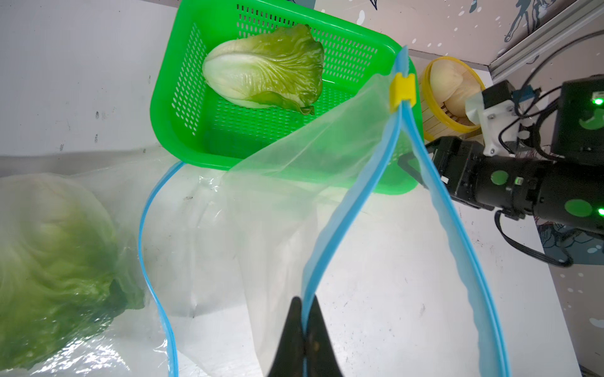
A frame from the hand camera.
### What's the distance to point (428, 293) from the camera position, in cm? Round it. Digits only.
38

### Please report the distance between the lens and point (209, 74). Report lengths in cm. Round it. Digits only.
30

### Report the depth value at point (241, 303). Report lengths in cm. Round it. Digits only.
30

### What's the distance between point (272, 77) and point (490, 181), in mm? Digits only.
294

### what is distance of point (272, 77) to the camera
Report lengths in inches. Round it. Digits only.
12

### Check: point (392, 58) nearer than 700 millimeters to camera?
Yep

